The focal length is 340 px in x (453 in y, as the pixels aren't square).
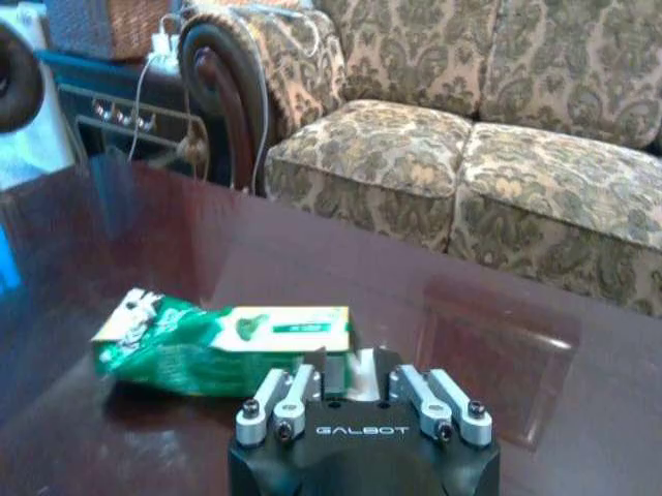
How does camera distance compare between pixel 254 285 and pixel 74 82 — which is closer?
pixel 254 285

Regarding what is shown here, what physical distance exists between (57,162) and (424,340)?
7.173 feet

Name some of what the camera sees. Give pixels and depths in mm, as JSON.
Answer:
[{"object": "packet", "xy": [222, 346], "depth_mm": 245}]

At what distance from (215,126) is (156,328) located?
0.960 metres

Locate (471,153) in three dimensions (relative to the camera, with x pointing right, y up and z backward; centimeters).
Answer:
(37.4, 20.8, -91.5)

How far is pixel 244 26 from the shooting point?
96.6 cm

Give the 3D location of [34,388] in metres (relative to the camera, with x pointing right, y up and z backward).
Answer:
(-0.242, -0.081, -0.270)

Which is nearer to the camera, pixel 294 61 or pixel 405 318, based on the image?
pixel 405 318

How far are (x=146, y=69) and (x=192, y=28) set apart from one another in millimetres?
373

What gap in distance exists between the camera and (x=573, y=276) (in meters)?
0.715

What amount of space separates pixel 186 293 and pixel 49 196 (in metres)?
0.327

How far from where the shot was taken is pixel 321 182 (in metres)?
0.911

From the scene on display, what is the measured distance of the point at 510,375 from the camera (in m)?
0.318

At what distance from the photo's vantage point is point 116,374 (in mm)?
253

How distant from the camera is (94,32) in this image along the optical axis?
4.258 ft

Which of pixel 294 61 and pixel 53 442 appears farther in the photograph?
pixel 294 61

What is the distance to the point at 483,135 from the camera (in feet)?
3.394

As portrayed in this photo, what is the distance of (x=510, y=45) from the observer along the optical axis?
3.795 feet
